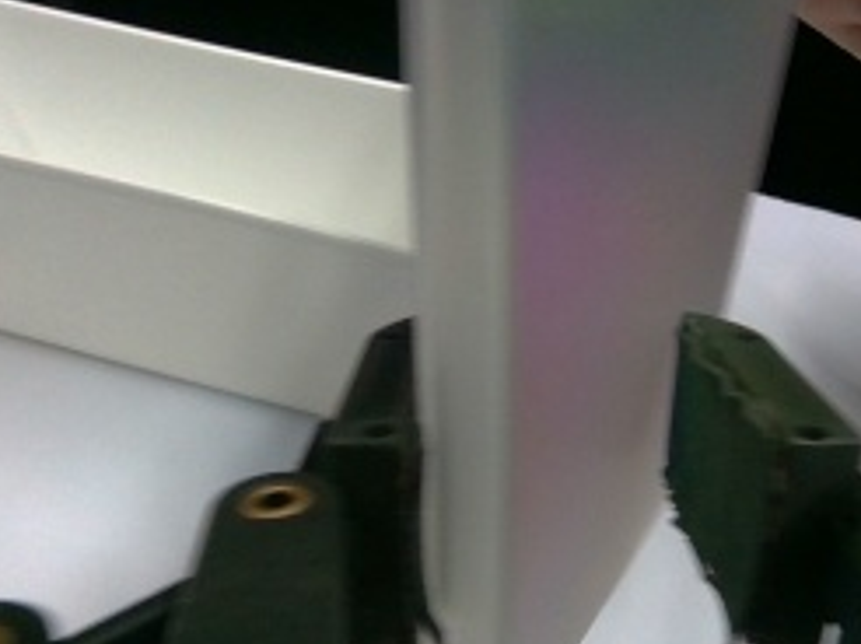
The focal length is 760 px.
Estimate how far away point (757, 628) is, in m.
0.08
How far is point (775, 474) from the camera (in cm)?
7.6
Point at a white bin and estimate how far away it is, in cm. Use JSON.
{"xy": [131, 204], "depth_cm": 23.0}
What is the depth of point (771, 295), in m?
0.38
